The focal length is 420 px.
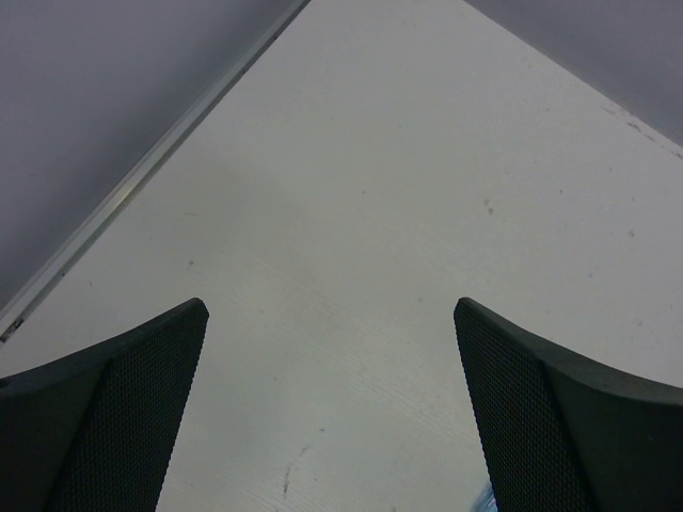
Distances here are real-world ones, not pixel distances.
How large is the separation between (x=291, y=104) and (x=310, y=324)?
24.0 centimetres

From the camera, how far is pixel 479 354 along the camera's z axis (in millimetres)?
122

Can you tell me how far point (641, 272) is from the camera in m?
0.475

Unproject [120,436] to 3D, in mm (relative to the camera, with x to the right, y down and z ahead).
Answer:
(-52, 40, 94)

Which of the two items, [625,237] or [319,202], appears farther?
[625,237]

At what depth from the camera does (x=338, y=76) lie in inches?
18.64

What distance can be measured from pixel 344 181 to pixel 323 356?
0.181 metres

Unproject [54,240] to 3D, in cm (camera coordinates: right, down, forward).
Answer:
(-27.5, -1.8, 38.6)

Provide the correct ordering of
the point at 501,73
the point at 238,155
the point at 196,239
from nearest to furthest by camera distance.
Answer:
the point at 196,239, the point at 238,155, the point at 501,73

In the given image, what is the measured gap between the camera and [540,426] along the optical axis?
3.43 inches

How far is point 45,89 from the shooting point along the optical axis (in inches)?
11.52

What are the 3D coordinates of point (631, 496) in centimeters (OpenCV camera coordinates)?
(4.3, 3.6, 6.2)

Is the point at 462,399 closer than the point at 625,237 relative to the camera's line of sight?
Yes

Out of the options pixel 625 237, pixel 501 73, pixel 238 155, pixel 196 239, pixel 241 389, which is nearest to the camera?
pixel 241 389

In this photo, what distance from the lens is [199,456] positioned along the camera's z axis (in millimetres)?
347

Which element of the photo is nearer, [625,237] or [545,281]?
[545,281]

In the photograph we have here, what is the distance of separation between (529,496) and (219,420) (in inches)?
12.48

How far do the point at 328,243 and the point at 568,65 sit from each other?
0.412m

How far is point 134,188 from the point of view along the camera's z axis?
40.3 cm

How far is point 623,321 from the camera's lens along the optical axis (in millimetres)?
453

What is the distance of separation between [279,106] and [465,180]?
222 millimetres

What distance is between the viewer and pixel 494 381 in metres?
0.111

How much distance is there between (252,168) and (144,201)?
108mm
